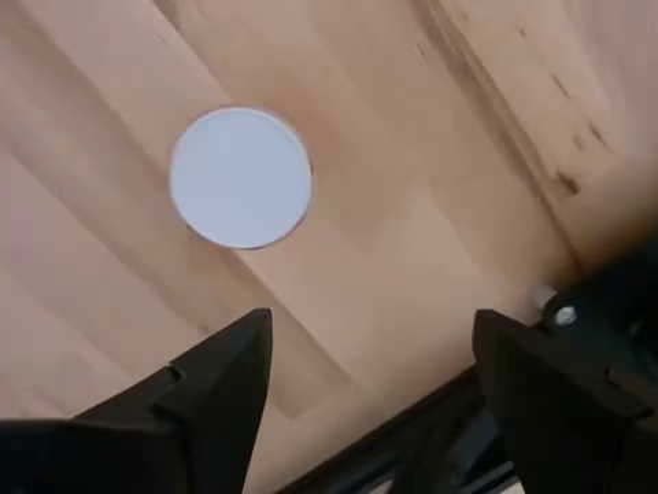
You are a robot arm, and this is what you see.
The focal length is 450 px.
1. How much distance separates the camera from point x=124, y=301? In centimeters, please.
Approx. 21.1 cm
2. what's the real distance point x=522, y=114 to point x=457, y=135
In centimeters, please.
Approx. 3.0 cm
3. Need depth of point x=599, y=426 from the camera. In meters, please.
Approx. 0.064 m
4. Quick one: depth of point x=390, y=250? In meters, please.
Approx. 0.210 m
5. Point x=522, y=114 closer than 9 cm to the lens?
No
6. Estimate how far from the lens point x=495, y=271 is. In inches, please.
Approx. 8.5 in
